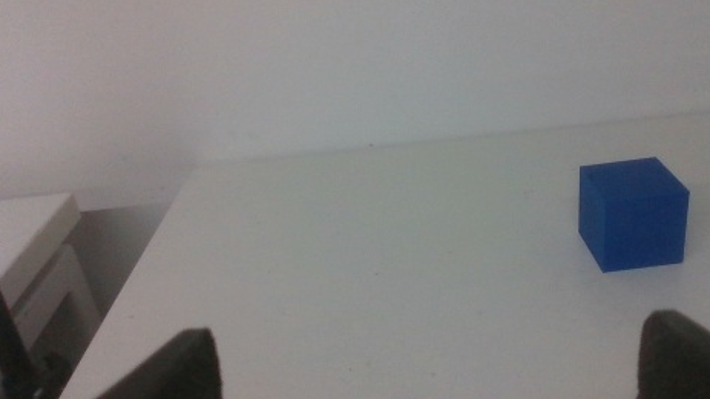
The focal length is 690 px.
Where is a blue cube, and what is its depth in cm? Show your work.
Position in the image: (632, 192)
Opposite edges: (580, 220), (687, 207)
Apparent size = sqrt((687 - 580)^2 + (220 - 207)^2) = 108 px
Real size ≈ 6.7 cm
Depth = focal length * real size / apparent size = 690 * 6.7 / 108 = 42.8 cm
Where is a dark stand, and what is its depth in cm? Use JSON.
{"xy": [32, 385], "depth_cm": 44.8}
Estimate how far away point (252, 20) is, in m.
0.597
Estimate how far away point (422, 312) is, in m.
0.424
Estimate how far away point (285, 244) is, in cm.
51.5
